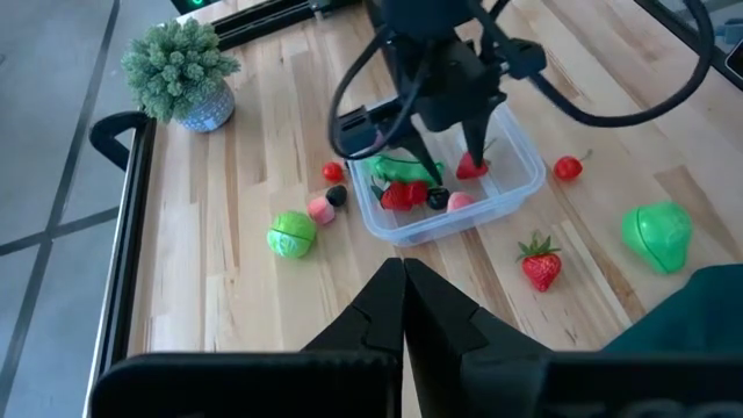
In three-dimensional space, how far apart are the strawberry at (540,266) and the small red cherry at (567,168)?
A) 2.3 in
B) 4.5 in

B)

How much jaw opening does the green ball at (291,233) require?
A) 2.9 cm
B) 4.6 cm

B)

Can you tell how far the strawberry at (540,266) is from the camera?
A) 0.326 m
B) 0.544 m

A)

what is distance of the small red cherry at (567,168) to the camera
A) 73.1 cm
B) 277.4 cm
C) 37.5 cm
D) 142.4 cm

C)

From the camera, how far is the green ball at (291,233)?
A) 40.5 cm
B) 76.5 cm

A)

